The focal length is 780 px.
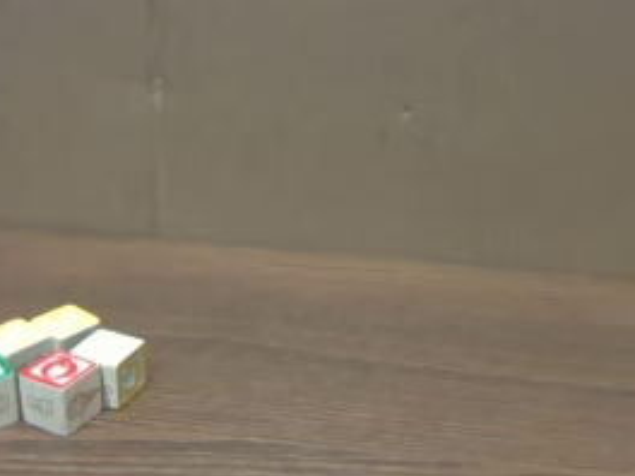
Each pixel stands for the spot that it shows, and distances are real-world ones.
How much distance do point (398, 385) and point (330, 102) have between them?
233 mm

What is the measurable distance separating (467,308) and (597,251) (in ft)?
0.430

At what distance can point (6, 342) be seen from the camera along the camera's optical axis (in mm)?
426

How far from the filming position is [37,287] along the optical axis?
0.556 metres

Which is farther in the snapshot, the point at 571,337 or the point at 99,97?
the point at 99,97

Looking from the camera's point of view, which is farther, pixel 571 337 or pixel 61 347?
pixel 571 337

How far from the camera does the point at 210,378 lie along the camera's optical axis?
0.458m

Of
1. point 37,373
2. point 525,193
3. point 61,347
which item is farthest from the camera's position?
point 525,193

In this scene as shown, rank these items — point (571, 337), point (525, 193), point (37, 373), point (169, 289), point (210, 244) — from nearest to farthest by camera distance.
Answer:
point (37, 373)
point (571, 337)
point (169, 289)
point (525, 193)
point (210, 244)

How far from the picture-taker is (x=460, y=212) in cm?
61.3

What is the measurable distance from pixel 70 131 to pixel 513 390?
15.45 inches

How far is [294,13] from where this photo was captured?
0.570m

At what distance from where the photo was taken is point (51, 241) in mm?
630

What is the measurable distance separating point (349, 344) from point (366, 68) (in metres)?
0.208

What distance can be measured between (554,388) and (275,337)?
17.7 centimetres

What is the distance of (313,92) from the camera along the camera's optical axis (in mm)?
590

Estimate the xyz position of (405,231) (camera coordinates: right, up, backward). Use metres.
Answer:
(0.070, 0.004, -0.624)

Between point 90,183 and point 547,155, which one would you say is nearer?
point 547,155

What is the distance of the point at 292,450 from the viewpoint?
1.312 feet

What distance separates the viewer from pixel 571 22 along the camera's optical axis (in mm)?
552

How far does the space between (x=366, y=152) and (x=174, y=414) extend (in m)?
0.267

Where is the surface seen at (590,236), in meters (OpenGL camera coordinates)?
(0.213, 0.000, -0.609)

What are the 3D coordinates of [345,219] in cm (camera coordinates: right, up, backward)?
(2.2, 1.4, -62.5)
